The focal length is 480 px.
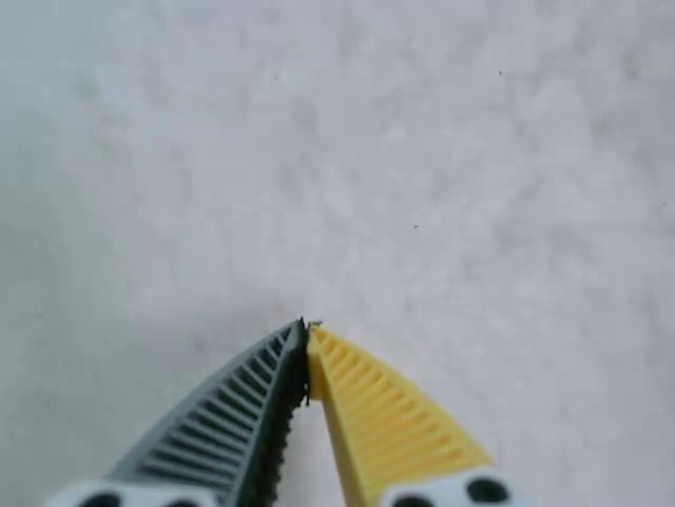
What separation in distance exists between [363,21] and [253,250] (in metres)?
0.097

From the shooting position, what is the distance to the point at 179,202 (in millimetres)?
170

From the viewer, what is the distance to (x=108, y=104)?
0.597 ft

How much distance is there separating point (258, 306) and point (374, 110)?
8.2 centimetres

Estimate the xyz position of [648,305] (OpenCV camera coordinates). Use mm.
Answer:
(97, 16, 151)

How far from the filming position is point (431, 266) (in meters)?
0.158

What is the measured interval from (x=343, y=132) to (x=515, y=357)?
0.096 m

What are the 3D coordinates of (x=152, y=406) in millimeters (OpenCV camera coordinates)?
(-60, 49, 155)

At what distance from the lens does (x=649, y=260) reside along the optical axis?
0.154 m

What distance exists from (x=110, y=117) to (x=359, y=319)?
0.121 m

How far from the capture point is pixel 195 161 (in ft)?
0.570

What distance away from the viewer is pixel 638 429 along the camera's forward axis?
0.142m

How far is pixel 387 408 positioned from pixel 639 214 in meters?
0.114

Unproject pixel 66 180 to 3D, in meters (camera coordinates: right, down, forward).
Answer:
(-0.100, -0.028, 0.176)

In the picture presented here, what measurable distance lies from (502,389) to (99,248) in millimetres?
143

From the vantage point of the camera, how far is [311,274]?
16.1cm

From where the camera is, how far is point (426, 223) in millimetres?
162

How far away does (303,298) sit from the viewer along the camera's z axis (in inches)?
6.26
